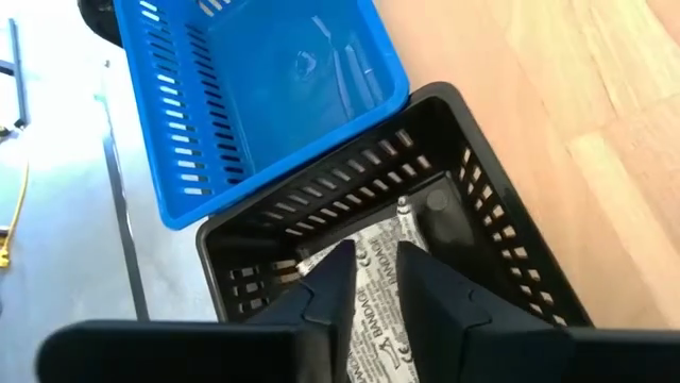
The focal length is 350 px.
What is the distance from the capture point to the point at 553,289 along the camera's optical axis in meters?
0.10

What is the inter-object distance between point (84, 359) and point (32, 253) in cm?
251.9

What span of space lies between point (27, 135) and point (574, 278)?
9.060 feet

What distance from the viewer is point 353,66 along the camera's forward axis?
175 mm

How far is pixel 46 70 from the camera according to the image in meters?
2.02

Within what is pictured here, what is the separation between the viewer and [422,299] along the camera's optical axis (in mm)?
79

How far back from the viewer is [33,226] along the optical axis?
190.3cm

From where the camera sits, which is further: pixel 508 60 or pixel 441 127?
pixel 508 60

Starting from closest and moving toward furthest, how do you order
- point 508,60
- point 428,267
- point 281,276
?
point 428,267, point 508,60, point 281,276

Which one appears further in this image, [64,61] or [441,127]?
[64,61]

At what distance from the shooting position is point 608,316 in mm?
124

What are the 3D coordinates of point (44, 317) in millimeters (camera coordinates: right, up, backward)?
(-1553, -635, -1767)

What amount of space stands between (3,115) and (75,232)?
3.482 feet

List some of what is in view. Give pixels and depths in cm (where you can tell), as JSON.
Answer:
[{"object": "packet", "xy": [380, 287], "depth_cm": 15.4}, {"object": "black bin", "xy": [483, 207]}]

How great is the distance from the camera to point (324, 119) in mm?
177

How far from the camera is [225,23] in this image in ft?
0.69

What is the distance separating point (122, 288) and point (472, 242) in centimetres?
179.5

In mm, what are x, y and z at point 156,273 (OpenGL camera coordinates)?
(-793, -335, -1453)
